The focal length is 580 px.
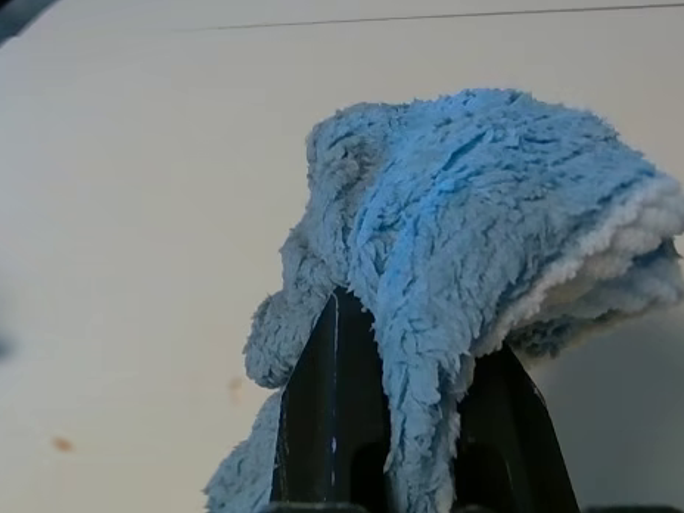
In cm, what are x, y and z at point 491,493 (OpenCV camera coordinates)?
(2.0, 3.1, 7.5)

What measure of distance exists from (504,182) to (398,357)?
0.034 m

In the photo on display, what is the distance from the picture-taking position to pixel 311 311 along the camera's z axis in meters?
0.122

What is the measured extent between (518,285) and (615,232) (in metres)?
0.019

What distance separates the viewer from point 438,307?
86 mm

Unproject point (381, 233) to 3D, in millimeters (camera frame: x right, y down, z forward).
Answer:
(7, -4, 102)

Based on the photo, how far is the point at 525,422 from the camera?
0.082 meters

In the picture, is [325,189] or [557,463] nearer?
[557,463]

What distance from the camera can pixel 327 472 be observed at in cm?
7.4

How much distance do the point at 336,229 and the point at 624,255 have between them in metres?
0.051

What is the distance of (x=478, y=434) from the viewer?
0.262 feet

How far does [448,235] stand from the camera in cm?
9.1

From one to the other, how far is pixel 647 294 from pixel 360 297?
2.07 inches

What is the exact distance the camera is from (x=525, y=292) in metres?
0.090

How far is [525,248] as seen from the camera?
8.9cm

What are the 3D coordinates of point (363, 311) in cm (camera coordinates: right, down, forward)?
(0.4, 1.0, 10.1)

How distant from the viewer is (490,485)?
0.076 meters

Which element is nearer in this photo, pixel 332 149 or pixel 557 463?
pixel 557 463

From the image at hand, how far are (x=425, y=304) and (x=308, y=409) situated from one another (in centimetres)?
2.3
